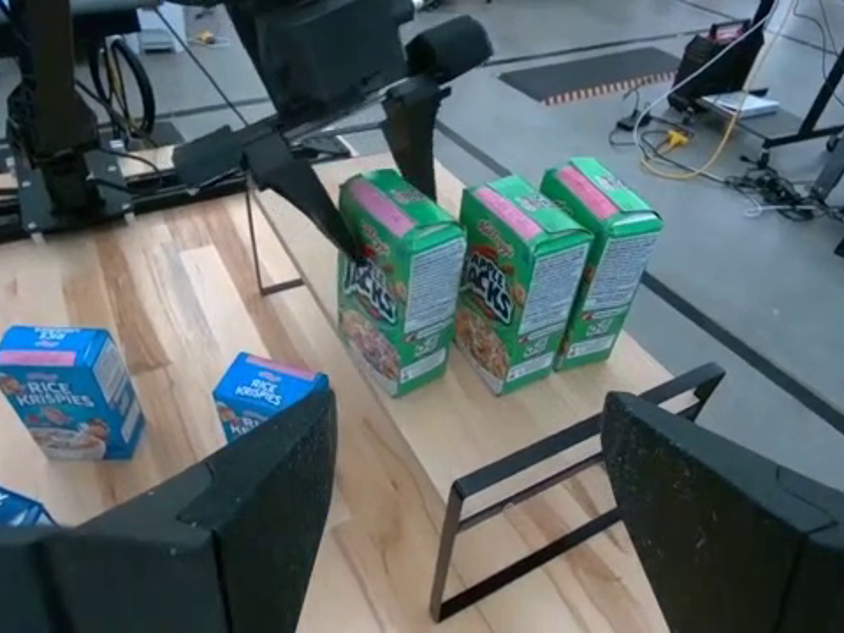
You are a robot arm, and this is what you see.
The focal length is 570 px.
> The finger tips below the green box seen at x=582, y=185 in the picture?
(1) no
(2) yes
2
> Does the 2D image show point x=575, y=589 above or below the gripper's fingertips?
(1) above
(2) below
2
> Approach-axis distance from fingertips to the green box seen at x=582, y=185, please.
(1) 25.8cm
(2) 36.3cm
1
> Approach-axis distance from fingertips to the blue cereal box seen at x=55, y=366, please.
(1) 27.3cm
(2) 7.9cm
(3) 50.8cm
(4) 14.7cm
1
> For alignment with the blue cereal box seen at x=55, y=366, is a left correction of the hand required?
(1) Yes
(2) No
1
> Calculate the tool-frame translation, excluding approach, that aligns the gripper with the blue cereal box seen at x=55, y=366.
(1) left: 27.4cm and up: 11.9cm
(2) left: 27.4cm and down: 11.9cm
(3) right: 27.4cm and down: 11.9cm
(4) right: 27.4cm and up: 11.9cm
2
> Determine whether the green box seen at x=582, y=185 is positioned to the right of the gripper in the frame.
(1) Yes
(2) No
1
